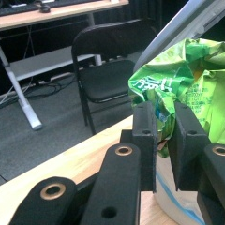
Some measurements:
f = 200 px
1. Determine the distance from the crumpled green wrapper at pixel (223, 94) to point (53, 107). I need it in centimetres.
179.3
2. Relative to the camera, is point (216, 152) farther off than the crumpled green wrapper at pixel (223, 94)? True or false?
False
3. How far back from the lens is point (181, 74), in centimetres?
13.4
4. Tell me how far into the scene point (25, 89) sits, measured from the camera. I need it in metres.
2.086
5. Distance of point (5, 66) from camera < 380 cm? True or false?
True
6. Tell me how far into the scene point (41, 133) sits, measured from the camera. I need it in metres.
1.574
